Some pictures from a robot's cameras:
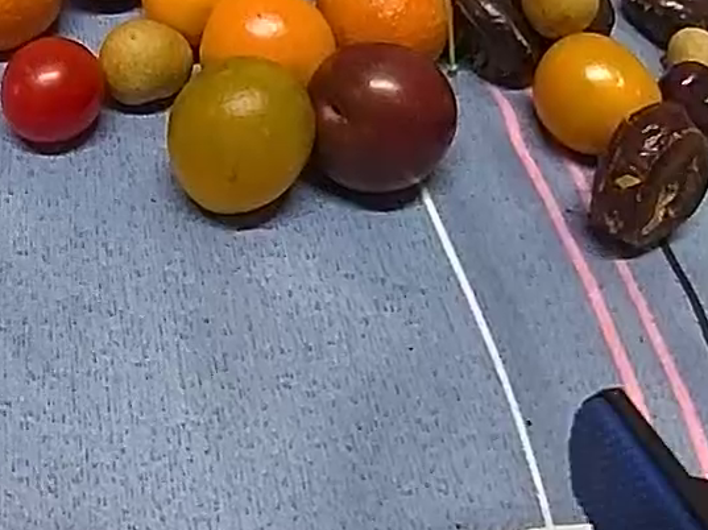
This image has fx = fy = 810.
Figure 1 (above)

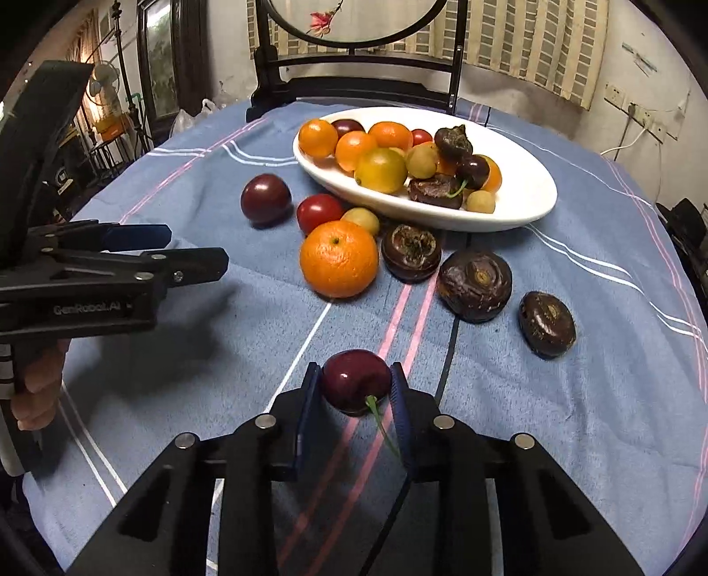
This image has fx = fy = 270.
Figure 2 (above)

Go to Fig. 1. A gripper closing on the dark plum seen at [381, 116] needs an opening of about 4 centimetres.
